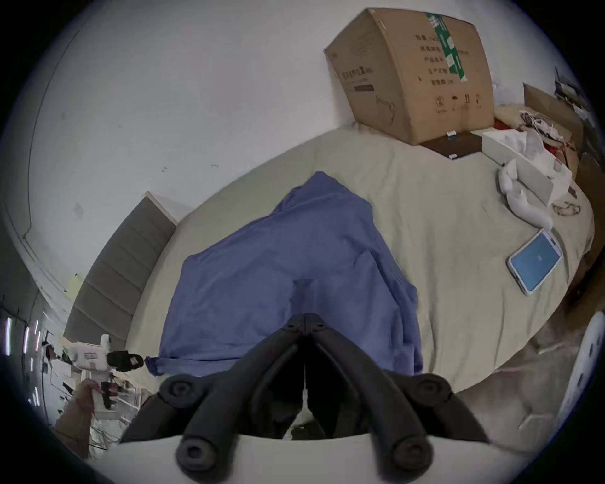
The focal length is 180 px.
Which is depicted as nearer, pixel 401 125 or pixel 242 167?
pixel 401 125

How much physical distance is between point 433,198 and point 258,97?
1.009 m

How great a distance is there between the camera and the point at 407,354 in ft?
0.513

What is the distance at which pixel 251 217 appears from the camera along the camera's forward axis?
1.950 ft

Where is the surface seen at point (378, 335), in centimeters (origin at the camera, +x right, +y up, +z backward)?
(8.8, -10.8, -17.8)

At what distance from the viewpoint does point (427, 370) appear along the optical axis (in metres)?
0.147

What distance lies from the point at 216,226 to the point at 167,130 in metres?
0.820

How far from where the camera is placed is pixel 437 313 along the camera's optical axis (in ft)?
0.610

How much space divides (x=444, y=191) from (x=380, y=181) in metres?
0.168

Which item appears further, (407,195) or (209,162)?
(209,162)

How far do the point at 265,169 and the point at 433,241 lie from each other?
88.1 cm

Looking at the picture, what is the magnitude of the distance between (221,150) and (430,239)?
45.68 inches

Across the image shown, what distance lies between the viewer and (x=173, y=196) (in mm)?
1107

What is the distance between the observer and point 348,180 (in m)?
0.485

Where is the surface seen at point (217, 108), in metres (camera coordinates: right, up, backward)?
(-0.494, 0.778, -0.771)

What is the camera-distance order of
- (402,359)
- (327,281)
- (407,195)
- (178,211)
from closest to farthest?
(402,359) < (327,281) < (407,195) < (178,211)

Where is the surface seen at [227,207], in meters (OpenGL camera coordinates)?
(-0.355, 0.167, -0.797)

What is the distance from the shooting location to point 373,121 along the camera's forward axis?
27.10 inches

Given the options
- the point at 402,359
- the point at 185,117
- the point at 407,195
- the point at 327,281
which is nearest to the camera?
the point at 402,359

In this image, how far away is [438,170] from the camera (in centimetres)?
35.3

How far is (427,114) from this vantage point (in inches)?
15.69

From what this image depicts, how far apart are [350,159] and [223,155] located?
2.711 ft

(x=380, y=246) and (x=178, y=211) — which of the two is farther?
(x=178, y=211)
